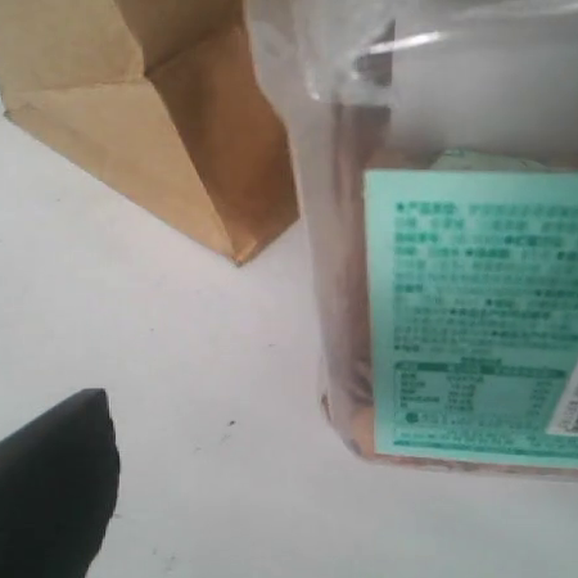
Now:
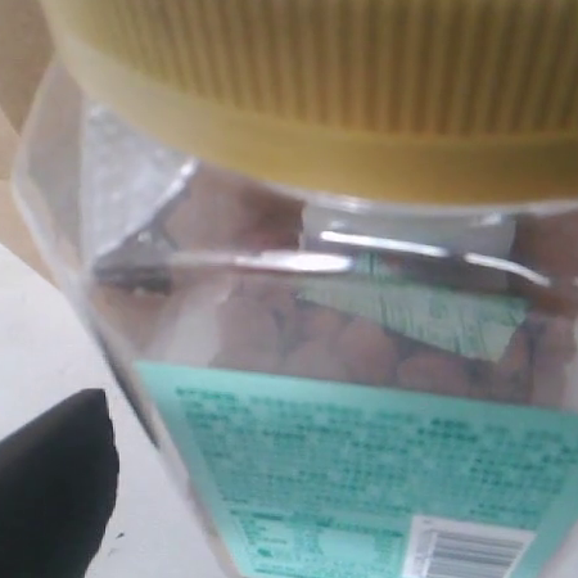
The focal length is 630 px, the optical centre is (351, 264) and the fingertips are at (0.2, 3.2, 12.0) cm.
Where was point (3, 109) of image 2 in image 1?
[117, 5]
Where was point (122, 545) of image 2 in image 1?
[233, 433]
